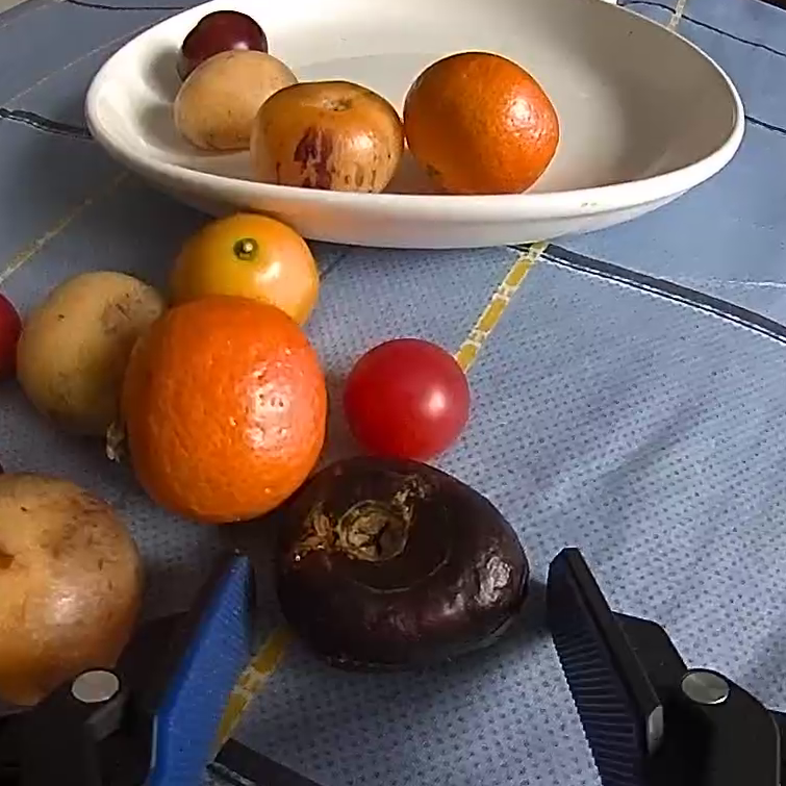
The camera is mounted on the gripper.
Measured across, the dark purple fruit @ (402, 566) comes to 1.8 inches.
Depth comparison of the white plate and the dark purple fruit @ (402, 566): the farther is the white plate.
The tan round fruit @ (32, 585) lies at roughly 3.6 inches from the camera.
